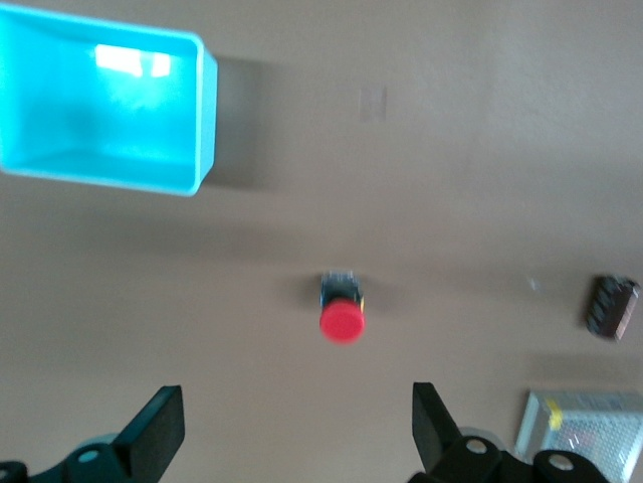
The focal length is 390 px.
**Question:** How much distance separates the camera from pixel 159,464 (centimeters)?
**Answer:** 12.8

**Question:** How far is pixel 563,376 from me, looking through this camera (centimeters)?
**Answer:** 44.8

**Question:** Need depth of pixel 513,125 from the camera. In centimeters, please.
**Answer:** 34.8

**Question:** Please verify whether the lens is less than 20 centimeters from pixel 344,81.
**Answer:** no

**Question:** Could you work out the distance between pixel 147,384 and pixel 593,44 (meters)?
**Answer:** 0.554

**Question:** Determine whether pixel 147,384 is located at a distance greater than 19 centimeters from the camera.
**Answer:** yes

